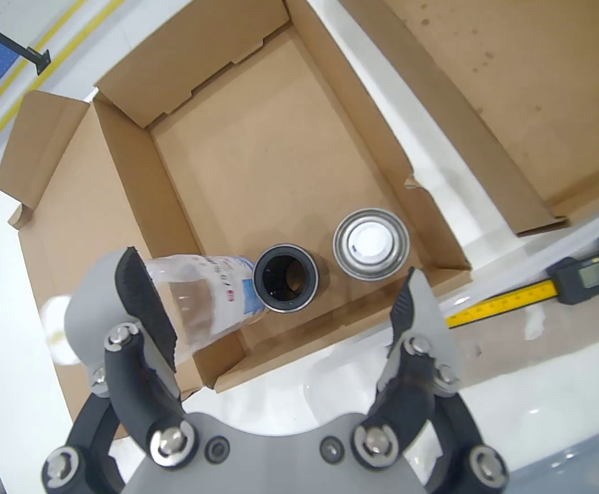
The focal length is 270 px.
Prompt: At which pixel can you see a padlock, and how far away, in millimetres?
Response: No padlock in view

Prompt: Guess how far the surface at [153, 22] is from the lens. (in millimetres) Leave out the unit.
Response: 1389

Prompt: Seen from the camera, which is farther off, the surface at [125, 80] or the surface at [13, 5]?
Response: surface at [13, 5]

